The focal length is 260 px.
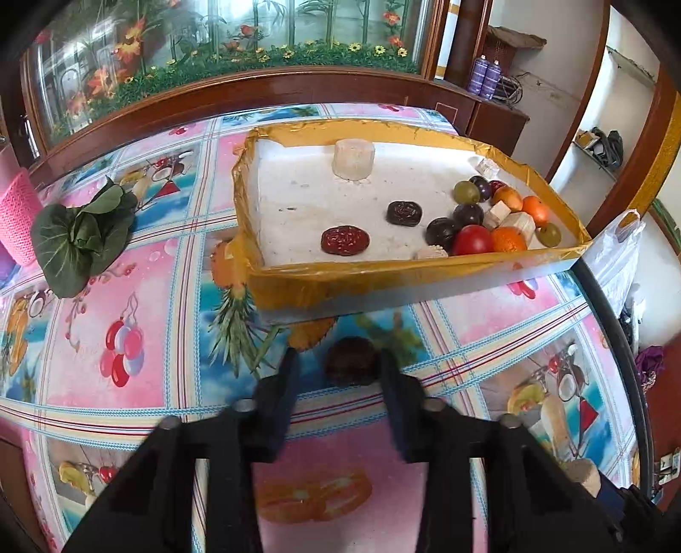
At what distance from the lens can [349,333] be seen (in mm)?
140

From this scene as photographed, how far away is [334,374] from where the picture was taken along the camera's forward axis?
115mm

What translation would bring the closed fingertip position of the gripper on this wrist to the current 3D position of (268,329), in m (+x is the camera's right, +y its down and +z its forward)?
(-0.038, -0.011, 0.006)

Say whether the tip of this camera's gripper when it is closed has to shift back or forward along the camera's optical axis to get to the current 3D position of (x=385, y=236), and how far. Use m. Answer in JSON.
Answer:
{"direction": "forward", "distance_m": 0.054}

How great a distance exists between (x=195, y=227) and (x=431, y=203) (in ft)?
0.655

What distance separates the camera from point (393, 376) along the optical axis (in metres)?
0.094

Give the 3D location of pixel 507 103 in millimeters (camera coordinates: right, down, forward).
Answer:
(871, -947, 892)

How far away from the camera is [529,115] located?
2.912 feet

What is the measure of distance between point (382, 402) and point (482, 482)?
0.076m

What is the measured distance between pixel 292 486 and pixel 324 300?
0.293 ft

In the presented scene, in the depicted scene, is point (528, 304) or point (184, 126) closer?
point (528, 304)

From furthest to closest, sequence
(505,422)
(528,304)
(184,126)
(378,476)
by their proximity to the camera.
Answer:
1. (184,126)
2. (528,304)
3. (378,476)
4. (505,422)

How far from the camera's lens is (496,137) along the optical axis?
99.0cm

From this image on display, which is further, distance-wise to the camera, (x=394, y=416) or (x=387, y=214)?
(x=387, y=214)

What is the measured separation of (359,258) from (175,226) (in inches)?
5.83

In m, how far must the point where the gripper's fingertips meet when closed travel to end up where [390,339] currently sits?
0.031

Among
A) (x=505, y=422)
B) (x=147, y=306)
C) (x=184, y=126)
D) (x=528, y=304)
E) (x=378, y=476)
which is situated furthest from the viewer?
(x=184, y=126)

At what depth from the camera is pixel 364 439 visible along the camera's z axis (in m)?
0.108

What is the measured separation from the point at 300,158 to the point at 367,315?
0.168m

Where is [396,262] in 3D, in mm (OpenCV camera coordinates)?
(24, -10, 105)

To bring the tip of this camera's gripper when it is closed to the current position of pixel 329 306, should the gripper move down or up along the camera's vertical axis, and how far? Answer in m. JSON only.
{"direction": "up", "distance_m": 0.025}

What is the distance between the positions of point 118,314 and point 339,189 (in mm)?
198

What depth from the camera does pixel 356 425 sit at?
11.2cm

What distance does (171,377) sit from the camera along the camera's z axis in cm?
11.3

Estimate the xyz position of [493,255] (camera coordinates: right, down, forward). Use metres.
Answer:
(0.079, -0.016, 0.117)

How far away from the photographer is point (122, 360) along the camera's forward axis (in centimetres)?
11.3

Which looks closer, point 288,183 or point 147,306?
point 147,306
